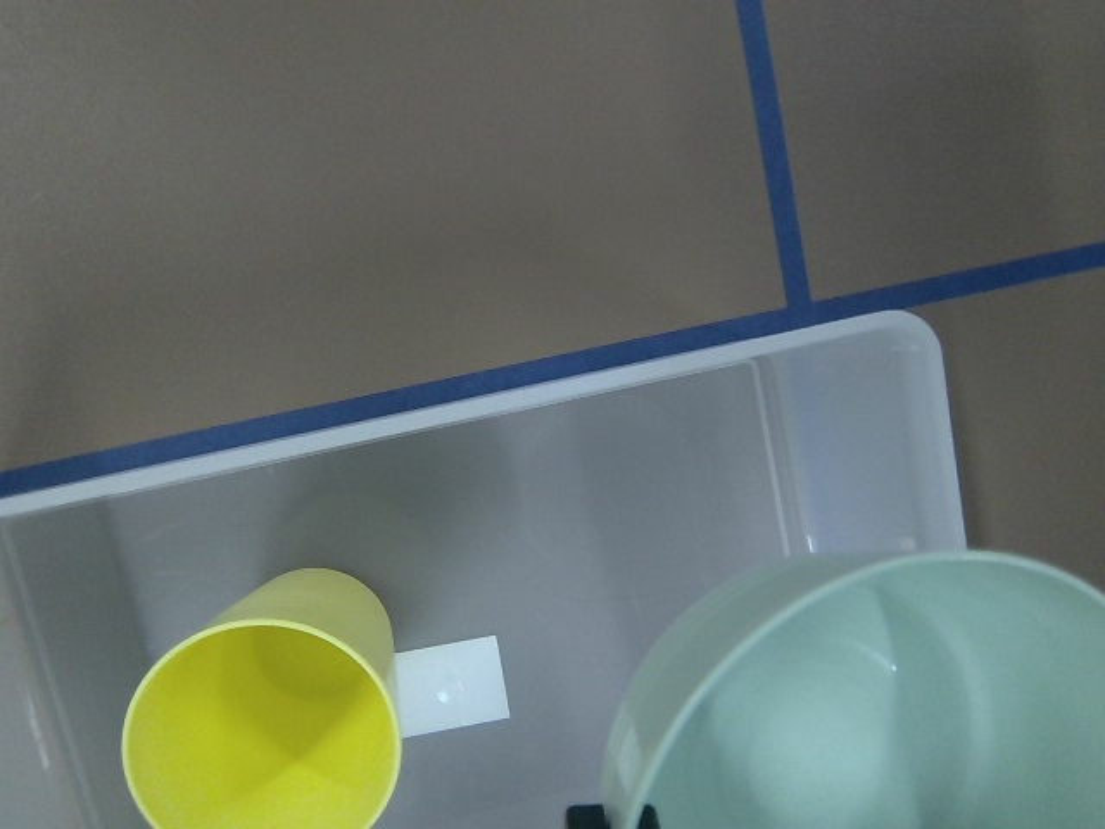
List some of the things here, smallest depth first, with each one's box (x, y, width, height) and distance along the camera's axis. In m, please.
1. yellow cup: [123, 568, 278, 261], 0.291 m
2. clear plastic bin: [0, 313, 963, 516], 0.316 m

